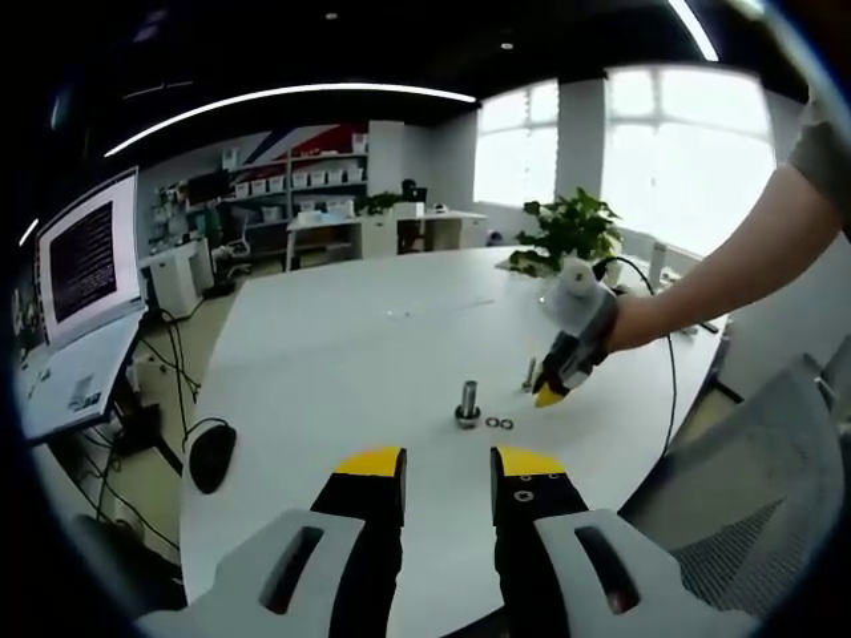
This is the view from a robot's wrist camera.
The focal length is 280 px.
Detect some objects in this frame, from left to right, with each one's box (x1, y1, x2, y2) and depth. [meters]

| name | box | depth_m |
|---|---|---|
| white desk | [181, 249, 721, 638] | 0.521 |
| white storage bin | [269, 175, 285, 193] | 3.931 |
| white desk | [285, 211, 487, 272] | 2.905 |
| white storage bin | [310, 170, 326, 186] | 4.187 |
| white storage bin | [346, 166, 364, 183] | 4.536 |
| green potted plant | [355, 191, 403, 217] | 3.129 |
| white cabinet | [359, 217, 398, 259] | 2.906 |
| green potted plant | [509, 187, 621, 278] | 0.938 |

